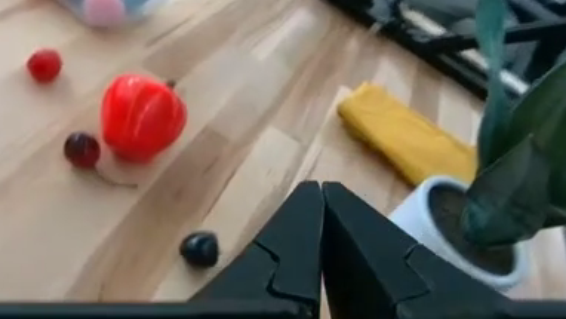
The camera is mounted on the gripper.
Q1. Which has the larger depth value, pixel (x=523, y=34) or pixel (x=311, y=257)?
A1. Pixel (x=523, y=34)

Q2. What's the distance from my viewpoint to pixel (x=40, y=39)?
A2. 38.0 cm

Q3. From the camera's point of view, which is nearer: pixel (x=345, y=46) or pixel (x=279, y=160)?
A3. Pixel (x=279, y=160)

Q4. Which is further off, pixel (x=286, y=160) or pixel (x=52, y=204)?
A4. Pixel (x=286, y=160)

